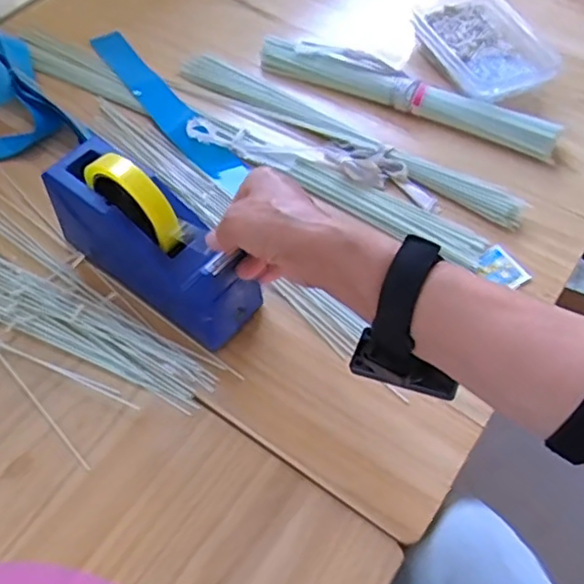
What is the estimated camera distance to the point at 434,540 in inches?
18.61

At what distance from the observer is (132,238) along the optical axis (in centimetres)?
52.4

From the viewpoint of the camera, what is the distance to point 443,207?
644mm

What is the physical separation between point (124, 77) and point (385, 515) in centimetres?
58.1

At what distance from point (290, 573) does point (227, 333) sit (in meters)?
0.20

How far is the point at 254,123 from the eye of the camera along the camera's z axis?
0.72 meters

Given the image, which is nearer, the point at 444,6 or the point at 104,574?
the point at 104,574

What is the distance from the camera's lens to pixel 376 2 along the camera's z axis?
33.54 inches

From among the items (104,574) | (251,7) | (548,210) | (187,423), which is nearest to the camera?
(104,574)

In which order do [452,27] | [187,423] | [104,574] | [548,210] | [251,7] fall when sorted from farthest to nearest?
[251,7] → [452,27] → [548,210] → [187,423] → [104,574]

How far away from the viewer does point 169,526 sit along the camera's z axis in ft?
1.57

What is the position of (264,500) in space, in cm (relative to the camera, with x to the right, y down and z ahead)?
(-2.2, 16.4, 48.9)

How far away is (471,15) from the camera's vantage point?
0.78 metres

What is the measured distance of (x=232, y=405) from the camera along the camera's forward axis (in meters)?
0.52

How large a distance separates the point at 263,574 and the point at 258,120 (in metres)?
0.49

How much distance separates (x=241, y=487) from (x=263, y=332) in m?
0.14

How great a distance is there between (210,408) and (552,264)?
35.8cm

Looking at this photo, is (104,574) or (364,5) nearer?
(104,574)

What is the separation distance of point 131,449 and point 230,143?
34.9 centimetres

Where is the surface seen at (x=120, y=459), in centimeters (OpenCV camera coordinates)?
(-14.0, 13.7, 50.4)

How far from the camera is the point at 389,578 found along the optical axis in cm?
45.5

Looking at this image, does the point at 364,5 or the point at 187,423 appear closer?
the point at 187,423

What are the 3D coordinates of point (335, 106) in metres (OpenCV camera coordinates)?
(0.051, -0.217, 0.727)
